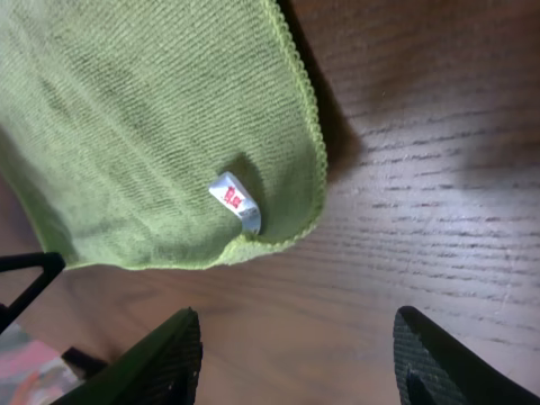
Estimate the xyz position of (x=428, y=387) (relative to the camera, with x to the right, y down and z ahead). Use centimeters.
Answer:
(3.3, 3.8, 7.3)

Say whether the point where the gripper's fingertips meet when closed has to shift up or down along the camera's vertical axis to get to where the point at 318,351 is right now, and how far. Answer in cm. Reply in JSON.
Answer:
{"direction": "down", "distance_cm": 4.6}

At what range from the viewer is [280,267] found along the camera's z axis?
0.174 meters

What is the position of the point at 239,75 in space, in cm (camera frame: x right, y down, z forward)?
(-1.0, -4.4, 12.6)

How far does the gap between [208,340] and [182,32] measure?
0.714 feet

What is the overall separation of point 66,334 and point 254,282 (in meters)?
0.522

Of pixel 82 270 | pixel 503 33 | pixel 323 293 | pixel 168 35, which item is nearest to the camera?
pixel 503 33

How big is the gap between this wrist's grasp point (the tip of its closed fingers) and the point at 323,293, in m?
0.074

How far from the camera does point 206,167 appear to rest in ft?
0.532

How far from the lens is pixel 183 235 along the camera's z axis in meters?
0.204

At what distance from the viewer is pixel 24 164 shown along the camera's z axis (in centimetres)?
28.8

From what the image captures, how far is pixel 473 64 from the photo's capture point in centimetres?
8.5

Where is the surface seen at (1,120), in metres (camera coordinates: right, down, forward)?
(-0.189, -0.058, 0.268)

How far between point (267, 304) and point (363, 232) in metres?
0.087

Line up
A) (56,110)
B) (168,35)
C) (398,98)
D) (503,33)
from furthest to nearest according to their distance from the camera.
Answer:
(56,110) → (168,35) → (398,98) → (503,33)

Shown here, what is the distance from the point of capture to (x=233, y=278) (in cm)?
20.4

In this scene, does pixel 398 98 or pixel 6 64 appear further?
pixel 6 64

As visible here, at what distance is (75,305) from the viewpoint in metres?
0.447

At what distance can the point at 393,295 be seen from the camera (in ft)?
0.463

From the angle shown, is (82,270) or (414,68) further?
(82,270)

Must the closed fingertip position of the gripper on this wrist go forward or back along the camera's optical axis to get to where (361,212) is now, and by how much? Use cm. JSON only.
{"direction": "forward", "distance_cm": 3.4}

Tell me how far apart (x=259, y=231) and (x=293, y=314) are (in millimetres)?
63

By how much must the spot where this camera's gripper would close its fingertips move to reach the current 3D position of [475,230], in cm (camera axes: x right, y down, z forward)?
(5.7, -2.6, 1.2)

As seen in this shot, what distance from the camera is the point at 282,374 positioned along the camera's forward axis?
9.25 inches

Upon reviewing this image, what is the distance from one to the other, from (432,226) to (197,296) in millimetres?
171

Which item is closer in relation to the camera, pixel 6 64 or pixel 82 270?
pixel 6 64
